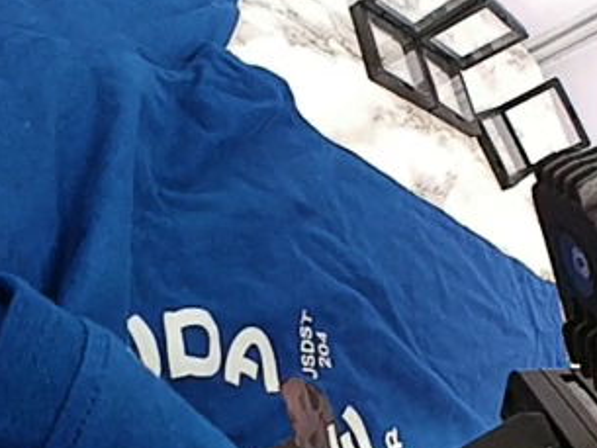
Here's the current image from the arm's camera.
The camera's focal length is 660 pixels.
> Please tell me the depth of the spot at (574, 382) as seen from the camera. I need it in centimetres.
18.7 centimetres or so.
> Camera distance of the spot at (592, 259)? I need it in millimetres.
The camera is 127 millimetres from the spot at (592, 259).
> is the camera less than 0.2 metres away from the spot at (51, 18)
nope
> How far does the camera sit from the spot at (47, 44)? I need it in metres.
Estimated at 0.245 metres.
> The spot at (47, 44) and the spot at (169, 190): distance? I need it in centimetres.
Just about 7.8 centimetres.
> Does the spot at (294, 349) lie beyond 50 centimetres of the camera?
nope
